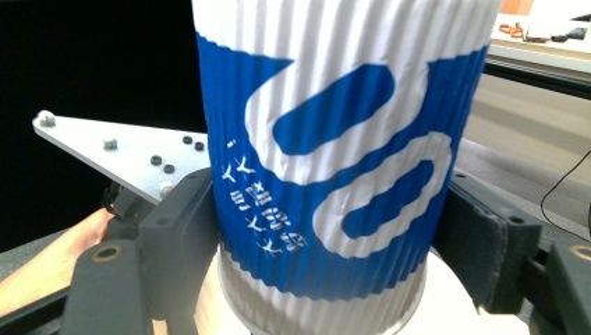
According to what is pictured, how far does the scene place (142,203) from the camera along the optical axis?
0.14 meters

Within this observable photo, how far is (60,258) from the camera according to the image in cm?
16.3

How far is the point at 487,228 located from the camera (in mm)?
70

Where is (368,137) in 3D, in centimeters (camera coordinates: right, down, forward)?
(1.3, -0.5, 5.3)

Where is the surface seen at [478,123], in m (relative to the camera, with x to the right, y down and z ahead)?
(0.903, -0.212, 1.479)

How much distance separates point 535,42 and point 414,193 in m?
1.63

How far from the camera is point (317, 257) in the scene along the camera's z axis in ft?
0.21

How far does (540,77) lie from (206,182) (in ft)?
3.96

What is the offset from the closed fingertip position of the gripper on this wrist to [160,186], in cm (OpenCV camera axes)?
(-6.5, 0.2, 1.5)

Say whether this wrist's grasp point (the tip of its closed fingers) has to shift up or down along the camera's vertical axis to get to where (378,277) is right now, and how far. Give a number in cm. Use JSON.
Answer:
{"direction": "down", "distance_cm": 1.9}

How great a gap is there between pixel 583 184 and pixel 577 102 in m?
0.36

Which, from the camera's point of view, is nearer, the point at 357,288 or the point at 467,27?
the point at 467,27

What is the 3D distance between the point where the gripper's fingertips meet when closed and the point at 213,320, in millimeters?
96

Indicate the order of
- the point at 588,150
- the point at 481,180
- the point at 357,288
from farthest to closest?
the point at 481,180
the point at 588,150
the point at 357,288

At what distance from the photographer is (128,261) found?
59 millimetres

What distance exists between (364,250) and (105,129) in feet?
0.43

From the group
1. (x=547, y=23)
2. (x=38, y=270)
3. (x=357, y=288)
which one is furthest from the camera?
(x=547, y=23)

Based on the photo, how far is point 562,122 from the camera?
1.19 meters

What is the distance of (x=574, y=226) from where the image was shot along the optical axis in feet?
4.30

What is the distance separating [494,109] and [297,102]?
164.3 cm

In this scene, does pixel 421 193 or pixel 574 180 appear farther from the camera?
pixel 574 180

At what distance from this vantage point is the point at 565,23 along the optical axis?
1359 mm

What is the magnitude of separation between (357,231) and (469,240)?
1.38 inches

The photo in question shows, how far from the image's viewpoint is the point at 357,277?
2.66 inches

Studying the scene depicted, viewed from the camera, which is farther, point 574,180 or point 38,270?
point 574,180

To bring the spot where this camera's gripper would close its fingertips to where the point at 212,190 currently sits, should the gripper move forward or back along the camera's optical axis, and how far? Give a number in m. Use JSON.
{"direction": "back", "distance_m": 0.030}

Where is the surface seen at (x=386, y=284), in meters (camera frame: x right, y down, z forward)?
(0.022, 0.028, 0.072)
